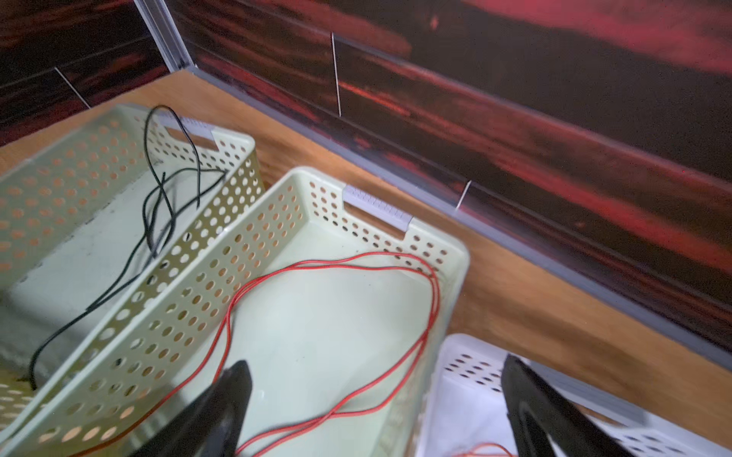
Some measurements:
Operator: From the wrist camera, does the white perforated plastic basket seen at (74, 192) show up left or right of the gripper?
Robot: It's left for the white perforated plastic basket seen at (74, 192).
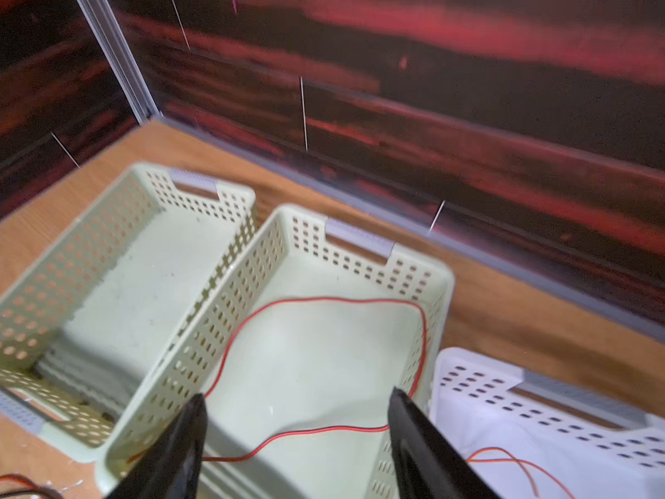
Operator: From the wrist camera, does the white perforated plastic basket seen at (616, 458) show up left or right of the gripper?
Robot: It's right for the white perforated plastic basket seen at (616, 458).
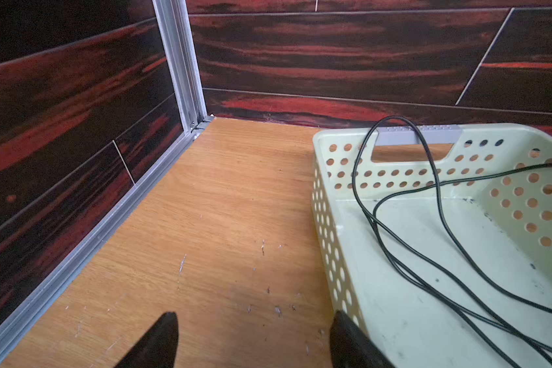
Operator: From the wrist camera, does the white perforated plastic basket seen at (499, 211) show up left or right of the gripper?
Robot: It's right for the white perforated plastic basket seen at (499, 211).
